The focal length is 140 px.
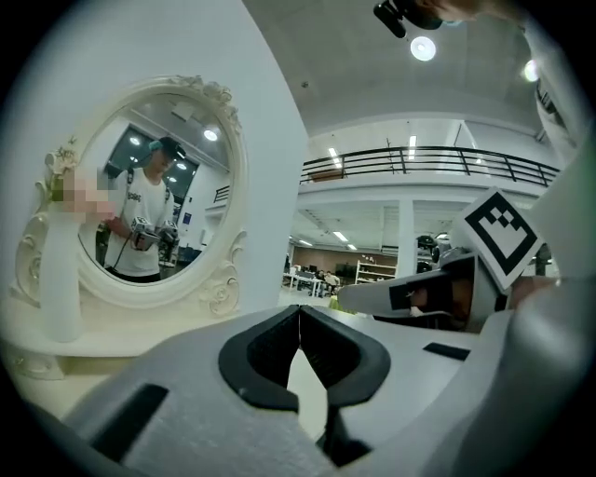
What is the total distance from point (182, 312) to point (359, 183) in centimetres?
277.8

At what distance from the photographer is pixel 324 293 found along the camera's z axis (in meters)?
5.38

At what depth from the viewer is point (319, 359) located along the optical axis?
0.07 meters

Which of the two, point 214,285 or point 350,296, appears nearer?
point 350,296

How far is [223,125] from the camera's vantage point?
37.7cm

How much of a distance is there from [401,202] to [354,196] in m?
0.83

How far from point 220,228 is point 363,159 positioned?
334.4 centimetres

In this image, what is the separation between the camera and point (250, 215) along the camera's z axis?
0.52 metres

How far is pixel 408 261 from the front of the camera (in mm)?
1726

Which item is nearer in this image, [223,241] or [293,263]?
[223,241]

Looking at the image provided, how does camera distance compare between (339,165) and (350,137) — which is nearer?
(339,165)

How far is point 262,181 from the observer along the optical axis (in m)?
0.57

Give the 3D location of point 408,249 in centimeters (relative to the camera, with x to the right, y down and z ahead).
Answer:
(164.2, 19.1, 176.5)

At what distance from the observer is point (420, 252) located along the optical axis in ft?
5.79

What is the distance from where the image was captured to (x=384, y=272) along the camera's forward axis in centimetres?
521.8

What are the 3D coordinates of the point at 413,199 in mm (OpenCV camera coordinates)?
(1842, -585, 1836)

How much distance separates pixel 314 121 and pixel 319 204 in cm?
252.6

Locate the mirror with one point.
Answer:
(150, 215)
